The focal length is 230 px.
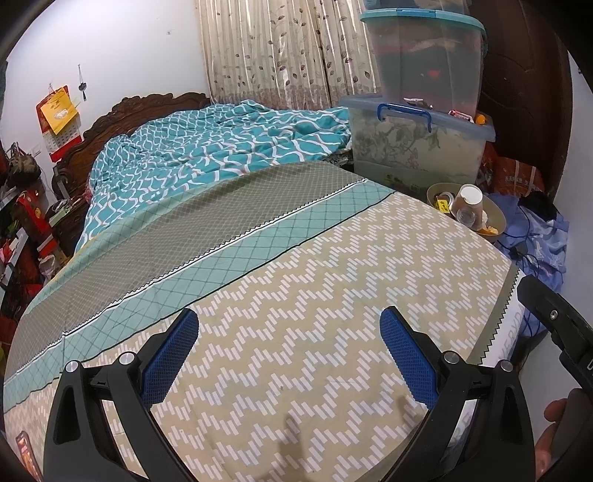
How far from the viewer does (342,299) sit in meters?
0.257

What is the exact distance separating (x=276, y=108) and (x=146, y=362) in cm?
189.5

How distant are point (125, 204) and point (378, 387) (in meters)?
0.953

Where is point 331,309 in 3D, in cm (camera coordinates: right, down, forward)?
(4.6, 6.9, 25.0)

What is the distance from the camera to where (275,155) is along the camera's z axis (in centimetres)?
71.1

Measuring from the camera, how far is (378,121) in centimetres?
53.1

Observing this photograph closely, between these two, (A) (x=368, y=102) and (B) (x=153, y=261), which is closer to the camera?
(B) (x=153, y=261)

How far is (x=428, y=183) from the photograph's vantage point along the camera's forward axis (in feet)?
1.745

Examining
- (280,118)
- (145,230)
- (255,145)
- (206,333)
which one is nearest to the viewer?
(206,333)

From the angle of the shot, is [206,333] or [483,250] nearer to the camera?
[206,333]

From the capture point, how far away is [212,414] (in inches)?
6.55

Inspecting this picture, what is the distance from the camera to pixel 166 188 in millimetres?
690

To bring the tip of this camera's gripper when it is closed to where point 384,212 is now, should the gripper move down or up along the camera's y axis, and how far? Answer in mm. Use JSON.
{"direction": "up", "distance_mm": 101}

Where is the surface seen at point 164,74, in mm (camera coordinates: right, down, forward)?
(-1271, -1754, 1502)

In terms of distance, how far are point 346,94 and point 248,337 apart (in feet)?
4.667

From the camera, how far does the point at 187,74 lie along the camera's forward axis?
65.69 inches

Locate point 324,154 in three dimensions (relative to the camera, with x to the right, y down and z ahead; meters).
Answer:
(0.102, -0.294, 0.656)

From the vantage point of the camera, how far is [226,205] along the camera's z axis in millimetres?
484

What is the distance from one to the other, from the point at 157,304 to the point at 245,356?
162 mm

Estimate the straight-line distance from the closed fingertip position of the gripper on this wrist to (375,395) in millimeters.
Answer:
133

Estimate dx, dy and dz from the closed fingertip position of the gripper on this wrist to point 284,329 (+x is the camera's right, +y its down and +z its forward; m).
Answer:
(-0.007, 0.052, 0.108)

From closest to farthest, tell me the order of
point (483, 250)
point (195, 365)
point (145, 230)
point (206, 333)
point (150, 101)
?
point (195, 365), point (206, 333), point (483, 250), point (145, 230), point (150, 101)

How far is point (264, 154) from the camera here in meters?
0.721

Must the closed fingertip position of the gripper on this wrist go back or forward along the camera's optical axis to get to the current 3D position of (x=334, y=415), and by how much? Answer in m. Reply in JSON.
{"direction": "forward", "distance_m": 0.030}

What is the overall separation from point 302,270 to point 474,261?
26.8cm

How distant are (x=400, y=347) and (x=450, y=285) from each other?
23.1cm
